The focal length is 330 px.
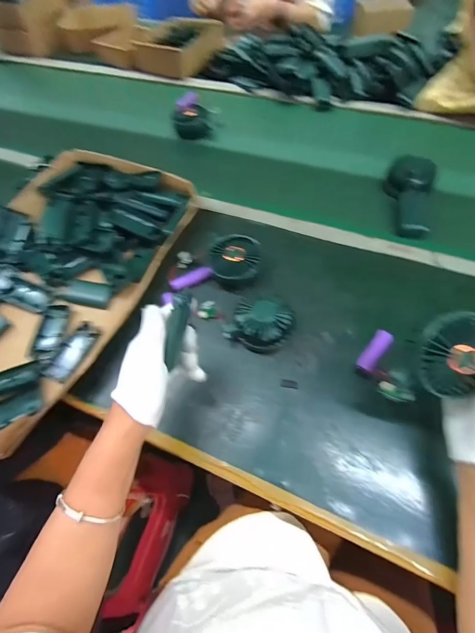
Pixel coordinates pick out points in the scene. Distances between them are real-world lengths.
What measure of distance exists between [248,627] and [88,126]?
1404mm

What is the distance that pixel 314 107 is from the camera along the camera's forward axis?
797 millimetres

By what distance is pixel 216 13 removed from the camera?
1044 millimetres

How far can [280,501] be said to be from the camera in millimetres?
388

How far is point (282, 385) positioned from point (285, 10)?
1.161 meters

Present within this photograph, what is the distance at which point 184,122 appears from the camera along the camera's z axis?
776 mm

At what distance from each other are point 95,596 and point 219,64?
1162mm

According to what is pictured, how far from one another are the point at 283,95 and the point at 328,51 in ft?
0.461

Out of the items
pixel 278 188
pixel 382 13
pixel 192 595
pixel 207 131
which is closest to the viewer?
pixel 192 595

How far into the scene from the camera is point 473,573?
30.9 centimetres

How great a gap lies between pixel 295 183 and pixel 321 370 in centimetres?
61.9

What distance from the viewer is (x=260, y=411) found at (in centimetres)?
44.4

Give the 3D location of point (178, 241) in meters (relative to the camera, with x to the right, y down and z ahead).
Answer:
(-0.107, -0.135, 0.599)

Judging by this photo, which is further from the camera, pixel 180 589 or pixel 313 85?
pixel 313 85

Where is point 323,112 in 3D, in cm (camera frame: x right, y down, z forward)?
(21.0, -49.6, 80.1)

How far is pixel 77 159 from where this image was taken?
26.45 inches

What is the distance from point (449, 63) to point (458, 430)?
0.804 metres

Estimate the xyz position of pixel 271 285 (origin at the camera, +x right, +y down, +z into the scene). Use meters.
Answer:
(0.054, -0.050, 0.531)

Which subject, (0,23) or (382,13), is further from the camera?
(382,13)

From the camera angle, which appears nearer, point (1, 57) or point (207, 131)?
point (207, 131)

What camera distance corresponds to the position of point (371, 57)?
2.544 ft

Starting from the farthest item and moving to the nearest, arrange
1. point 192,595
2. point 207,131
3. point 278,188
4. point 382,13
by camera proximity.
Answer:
point 382,13
point 278,188
point 207,131
point 192,595

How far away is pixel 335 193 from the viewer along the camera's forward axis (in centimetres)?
87.3
